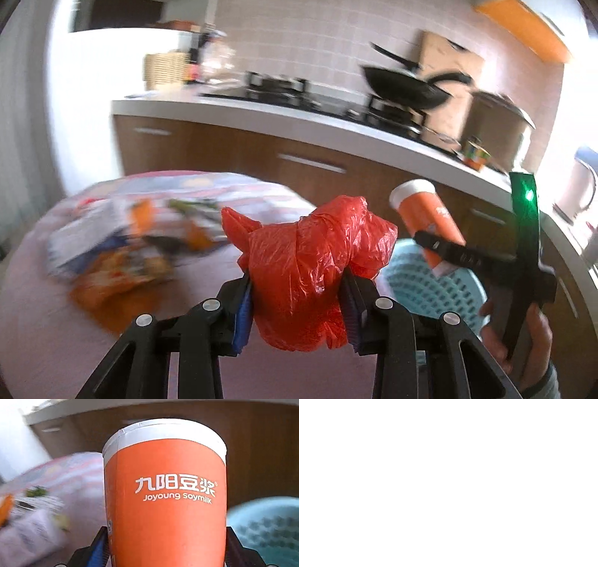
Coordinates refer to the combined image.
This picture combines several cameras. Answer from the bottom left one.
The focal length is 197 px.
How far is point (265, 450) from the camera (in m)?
0.313
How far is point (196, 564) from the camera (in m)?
0.084
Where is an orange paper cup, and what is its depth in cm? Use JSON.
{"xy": [169, 521], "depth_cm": 8.8}
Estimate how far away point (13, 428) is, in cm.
63.6
